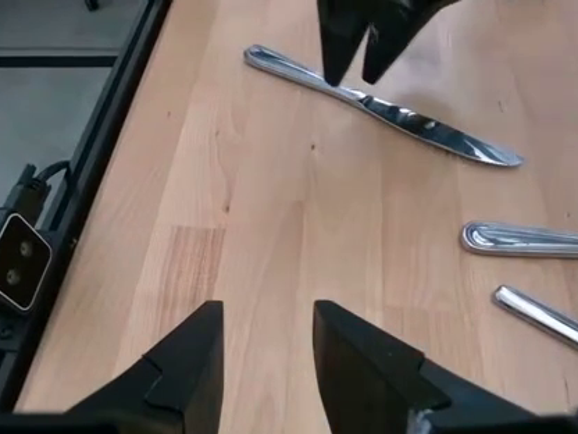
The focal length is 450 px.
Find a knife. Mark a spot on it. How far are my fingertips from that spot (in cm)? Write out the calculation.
Where the fingertips would meet: at (272, 324), depth ~ 10.9 cm
Knife: at (418, 125), depth ~ 30.3 cm
Forward = object depth - fingertip depth = 30.3 - 10.9 = 19.4 cm
Right of the fingertips ~ 11.8 cm
Down from the fingertips ~ -10.0 cm
Straight-line distance = sqrt(forward**2 + right**2 + down**2) = sqrt(19.4**2 + 11.8**2 + (-10.0)**2) = 24.8 cm
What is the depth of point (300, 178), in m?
0.30
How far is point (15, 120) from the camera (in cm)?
159.8
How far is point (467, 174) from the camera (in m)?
0.28
